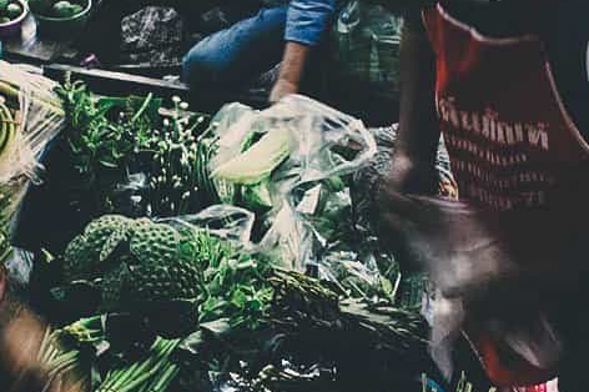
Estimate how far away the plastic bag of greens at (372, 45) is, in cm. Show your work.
Edge pixels: (373, 5), (373, 89)
Real size ≈ 27.1 cm
Size in the image = 89 - 5 = 84 px
Focal length ≈ 990 px
Distance = focal length * real size / size in the image = 990 * 27.1 / 84 = 319.4 cm
